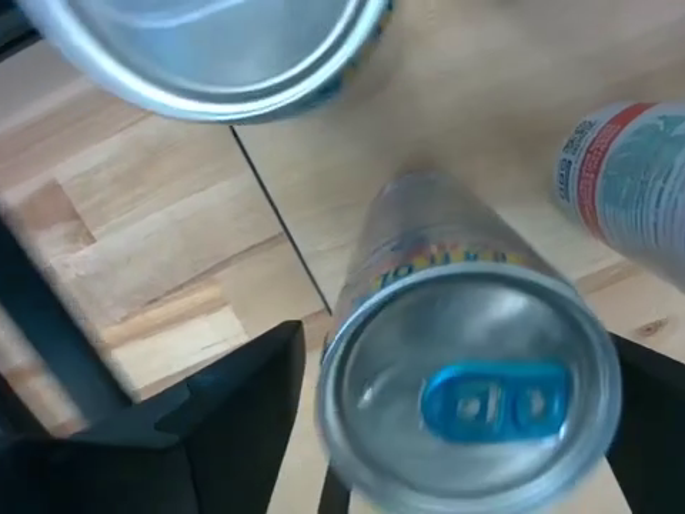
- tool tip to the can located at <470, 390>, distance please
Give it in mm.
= 36
